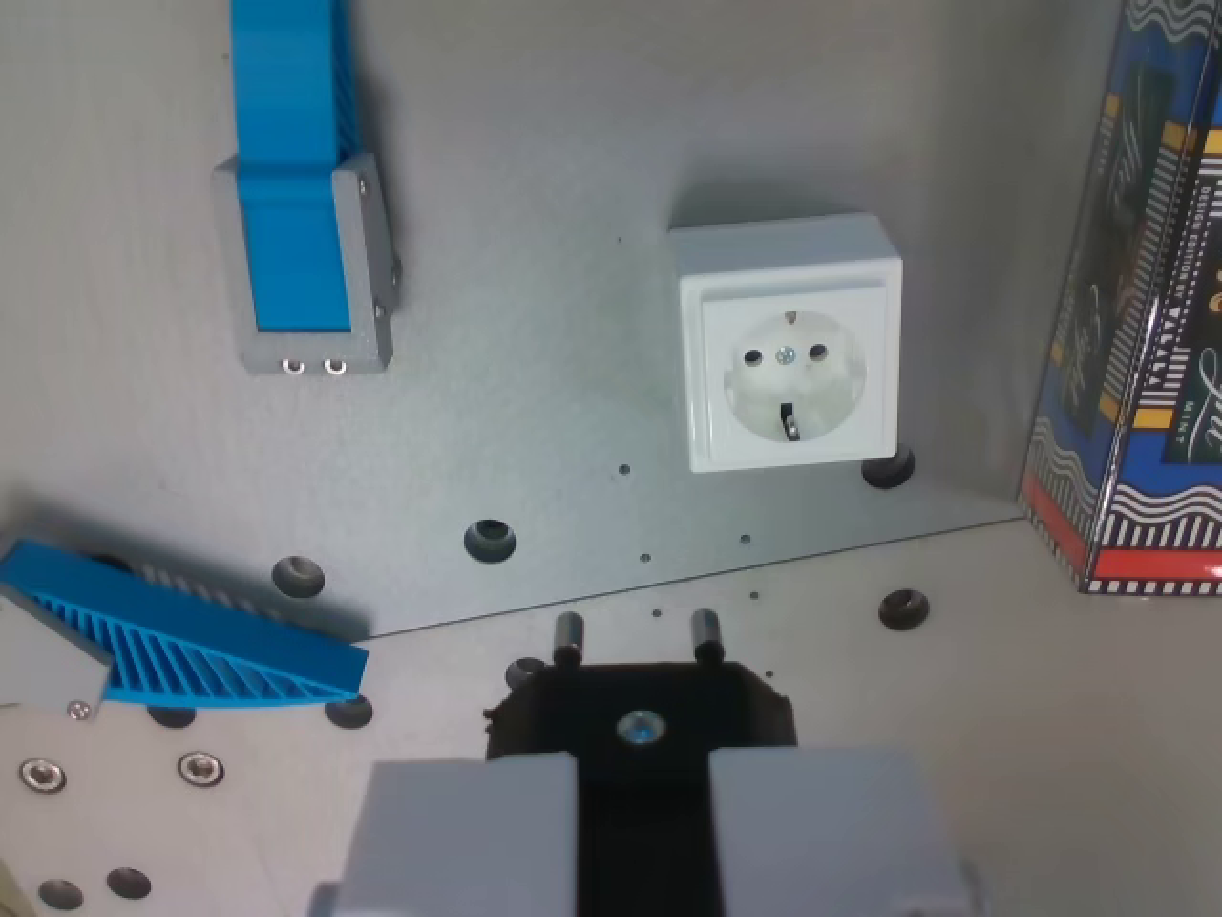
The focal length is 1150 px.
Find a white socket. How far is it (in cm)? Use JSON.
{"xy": [791, 304], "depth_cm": 31.4}
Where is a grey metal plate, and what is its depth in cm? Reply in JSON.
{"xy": [545, 132], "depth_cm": 34.2}
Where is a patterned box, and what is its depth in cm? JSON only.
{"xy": [1121, 478], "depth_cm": 33.0}
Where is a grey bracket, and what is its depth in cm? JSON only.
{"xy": [363, 348], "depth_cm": 33.1}
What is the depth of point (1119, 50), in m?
0.33
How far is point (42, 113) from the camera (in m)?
0.34
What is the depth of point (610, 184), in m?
0.35
